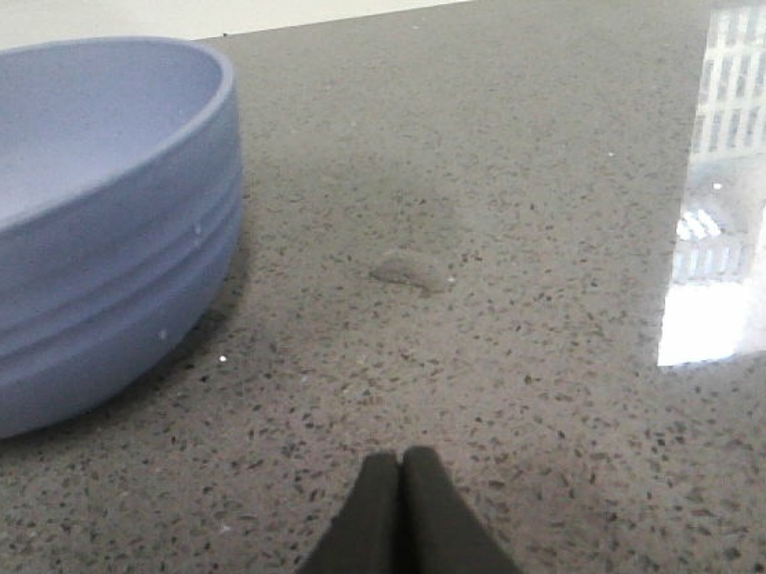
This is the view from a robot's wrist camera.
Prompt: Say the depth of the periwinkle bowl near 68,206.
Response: 5.3 in.

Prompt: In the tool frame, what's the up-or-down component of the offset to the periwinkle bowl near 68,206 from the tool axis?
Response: 1.7 in up.

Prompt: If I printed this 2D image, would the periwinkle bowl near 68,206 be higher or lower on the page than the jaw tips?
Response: Higher.

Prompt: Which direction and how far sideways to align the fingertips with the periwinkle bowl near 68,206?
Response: 2.6 in to the left.

